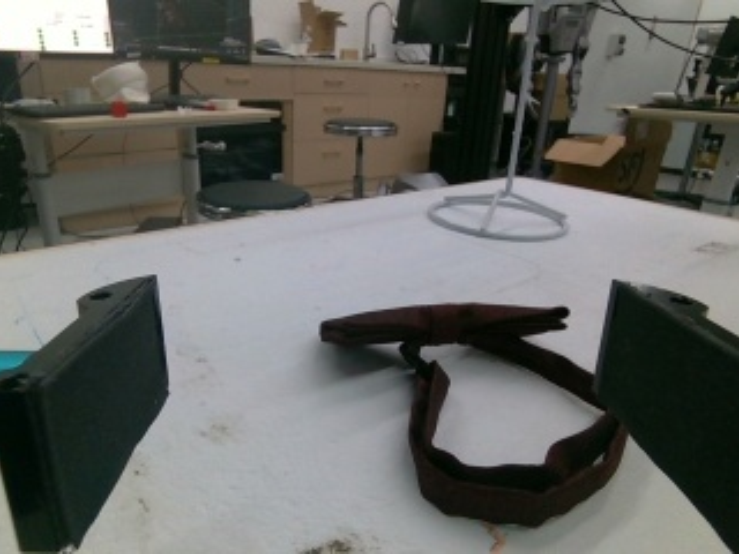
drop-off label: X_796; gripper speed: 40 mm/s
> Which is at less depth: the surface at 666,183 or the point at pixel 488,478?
point at pixel 488,478
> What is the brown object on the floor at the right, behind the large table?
It is an open cardboard box.
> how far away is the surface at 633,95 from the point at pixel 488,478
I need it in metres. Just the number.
3.867
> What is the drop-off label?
The drop-off label is X_796.
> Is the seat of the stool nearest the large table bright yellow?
No, the seat of that stool is dark, close to black.
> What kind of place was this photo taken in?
A lab or workshop
